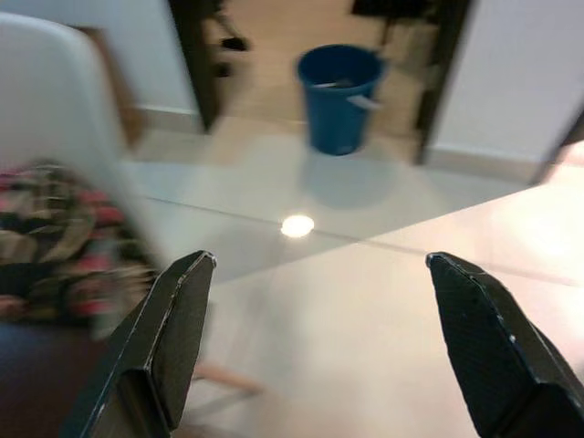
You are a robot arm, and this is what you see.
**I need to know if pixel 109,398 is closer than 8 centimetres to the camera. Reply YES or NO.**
YES

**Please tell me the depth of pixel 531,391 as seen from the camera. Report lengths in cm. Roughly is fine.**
It's roughly 7 centimetres from the lens.

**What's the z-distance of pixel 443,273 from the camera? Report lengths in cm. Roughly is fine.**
10 centimetres or so.

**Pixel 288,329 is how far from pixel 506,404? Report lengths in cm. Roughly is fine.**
Approximately 87 centimetres.

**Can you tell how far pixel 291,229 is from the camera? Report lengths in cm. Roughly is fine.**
Depth: 110 centimetres.

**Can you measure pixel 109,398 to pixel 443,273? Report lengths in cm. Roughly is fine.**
approx 8 centimetres

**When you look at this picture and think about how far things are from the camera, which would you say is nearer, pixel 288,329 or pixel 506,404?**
Going with pixel 506,404.

